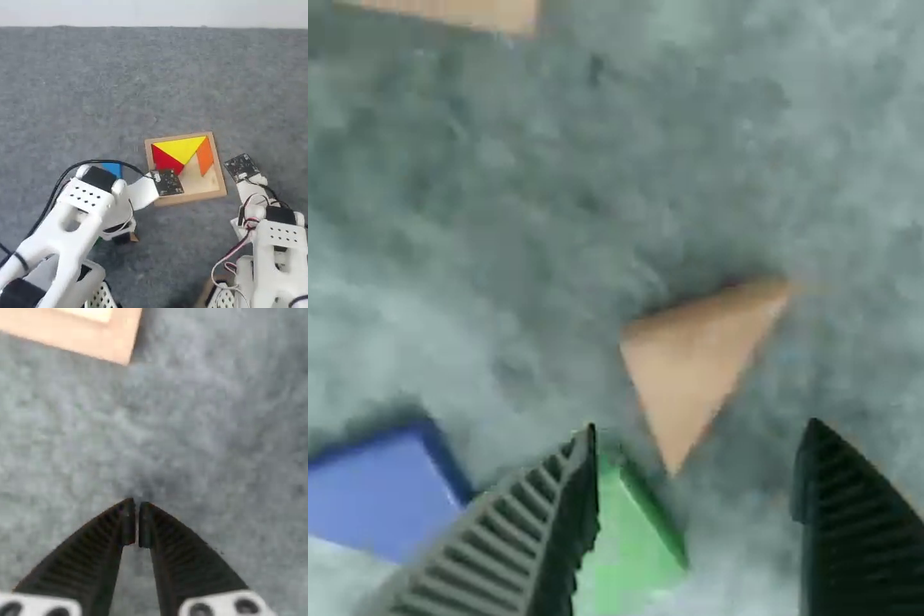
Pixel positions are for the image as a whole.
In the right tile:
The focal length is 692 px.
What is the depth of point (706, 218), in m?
0.127
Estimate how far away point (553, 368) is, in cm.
14.1
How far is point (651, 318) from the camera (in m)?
0.133
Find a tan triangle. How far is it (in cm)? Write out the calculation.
Location: (692, 354)
Edge pixels: (642, 318), (737, 382)
Span in the image = sqrt((737 - 642)**2 + (382 - 318)**2) = 115 px
Actual span ~ 2.2 cm
Depth = focal length * actual span / span in the image = 692 * 2.2 / 115 = 13.2 cm
